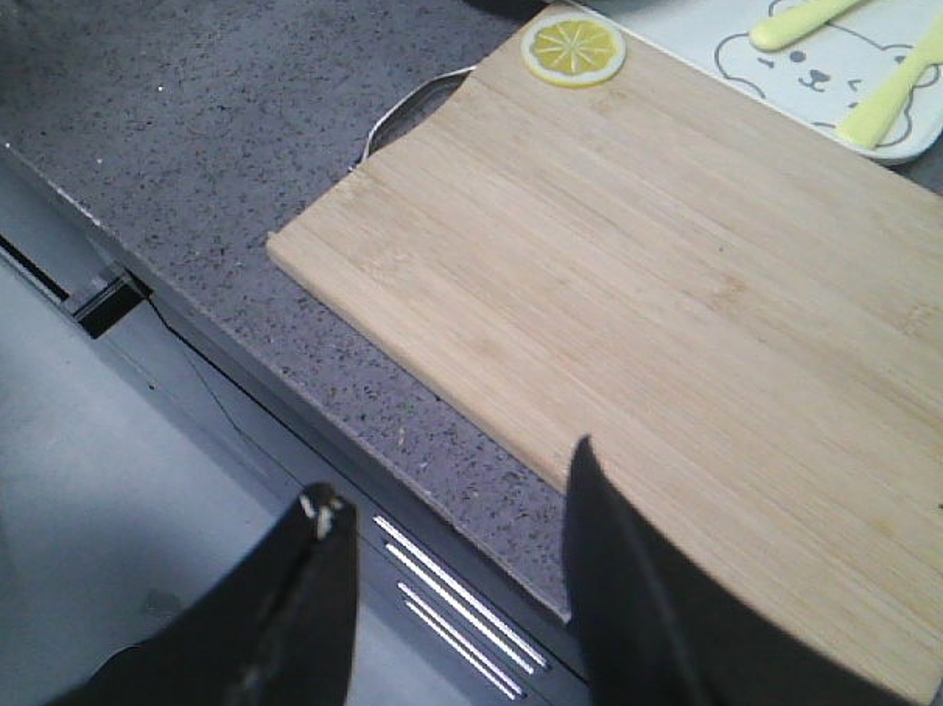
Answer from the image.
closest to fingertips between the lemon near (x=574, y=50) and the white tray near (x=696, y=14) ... The lemon.
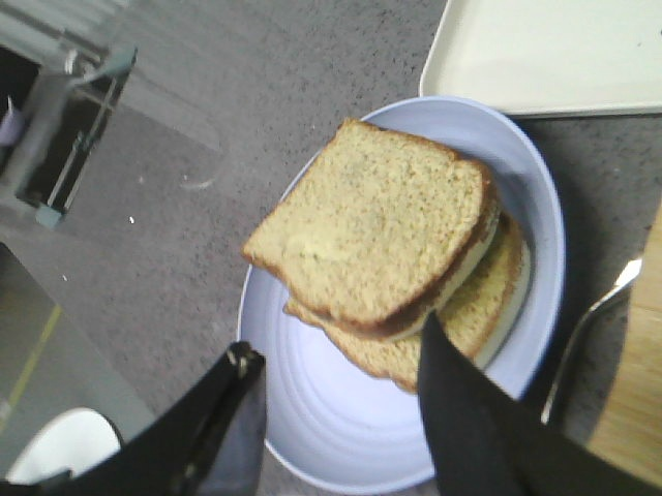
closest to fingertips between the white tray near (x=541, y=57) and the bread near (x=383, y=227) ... The bread.
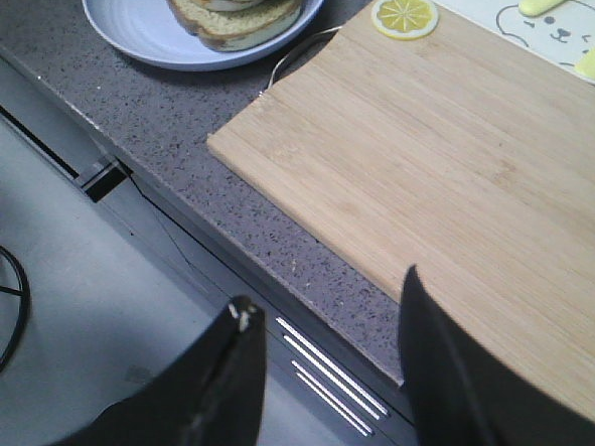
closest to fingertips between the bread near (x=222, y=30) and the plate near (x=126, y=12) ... The bread.
